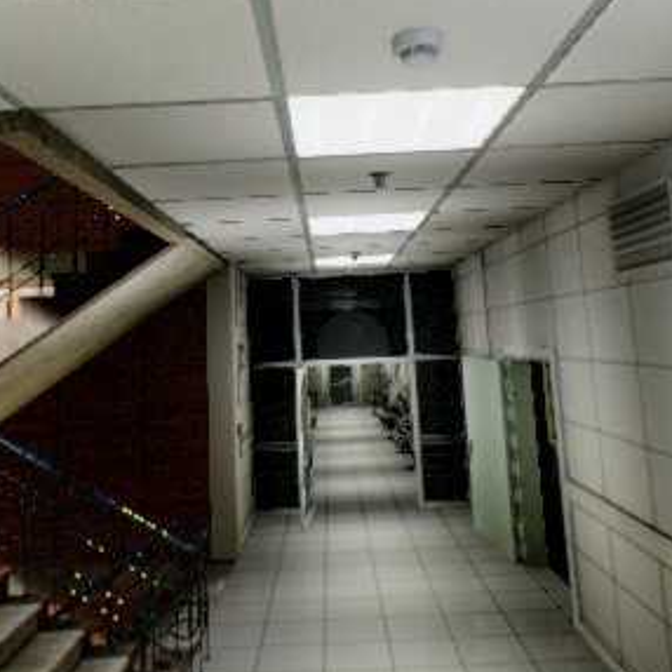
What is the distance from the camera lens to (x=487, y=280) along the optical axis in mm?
8718

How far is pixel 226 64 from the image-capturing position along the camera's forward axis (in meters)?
2.46

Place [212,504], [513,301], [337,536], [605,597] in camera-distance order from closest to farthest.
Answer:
[605,597] < [513,301] < [212,504] < [337,536]

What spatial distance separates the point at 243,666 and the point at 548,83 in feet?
15.9

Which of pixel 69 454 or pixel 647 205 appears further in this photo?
pixel 69 454

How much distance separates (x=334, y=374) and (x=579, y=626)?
2078 centimetres

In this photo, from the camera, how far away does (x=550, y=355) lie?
640 centimetres

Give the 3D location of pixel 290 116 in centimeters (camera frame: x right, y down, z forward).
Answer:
(-20, -97, 314)

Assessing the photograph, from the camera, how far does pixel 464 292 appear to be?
33.5 feet

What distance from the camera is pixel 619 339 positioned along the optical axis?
16.2 ft

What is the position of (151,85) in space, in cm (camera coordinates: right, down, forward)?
(-68, -93, 263)

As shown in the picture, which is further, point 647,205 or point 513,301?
point 513,301

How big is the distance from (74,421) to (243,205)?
4748 millimetres

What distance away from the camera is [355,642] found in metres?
6.35

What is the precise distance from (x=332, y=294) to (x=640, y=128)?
24.3ft

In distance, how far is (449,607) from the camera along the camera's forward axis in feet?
23.1

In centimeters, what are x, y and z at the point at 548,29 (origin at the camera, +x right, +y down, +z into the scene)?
(68, -99, 230)

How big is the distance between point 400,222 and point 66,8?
453 centimetres

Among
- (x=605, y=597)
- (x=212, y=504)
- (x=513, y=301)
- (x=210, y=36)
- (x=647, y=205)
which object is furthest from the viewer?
(x=212, y=504)

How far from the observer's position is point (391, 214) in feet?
19.3

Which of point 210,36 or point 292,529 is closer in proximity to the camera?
point 210,36

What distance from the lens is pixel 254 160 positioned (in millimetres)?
3883

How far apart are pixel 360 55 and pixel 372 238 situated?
485 centimetres
